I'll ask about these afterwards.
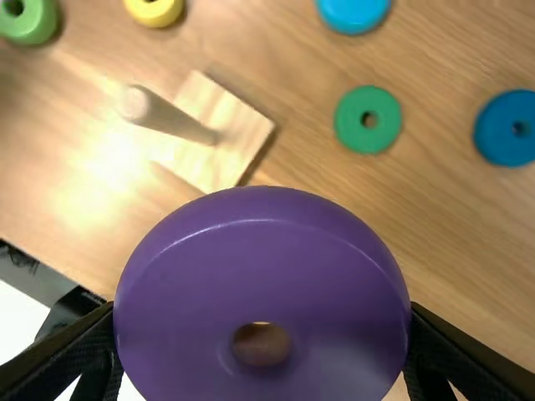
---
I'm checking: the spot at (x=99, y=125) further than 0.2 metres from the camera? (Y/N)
Y
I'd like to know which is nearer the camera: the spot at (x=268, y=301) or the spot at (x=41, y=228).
spot at (x=268, y=301)
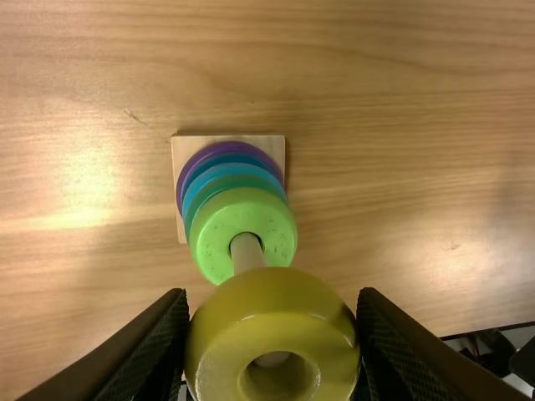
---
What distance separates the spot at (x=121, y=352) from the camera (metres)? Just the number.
0.06
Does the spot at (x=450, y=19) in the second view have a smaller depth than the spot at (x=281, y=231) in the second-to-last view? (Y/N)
N
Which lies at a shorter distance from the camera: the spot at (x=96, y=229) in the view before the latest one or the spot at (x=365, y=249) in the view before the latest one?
spot at (x=365, y=249) in the view before the latest one
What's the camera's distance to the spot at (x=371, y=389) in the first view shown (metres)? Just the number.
0.09
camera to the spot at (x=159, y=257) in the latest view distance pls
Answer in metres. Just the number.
0.28
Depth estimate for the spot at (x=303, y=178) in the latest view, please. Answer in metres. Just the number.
0.28
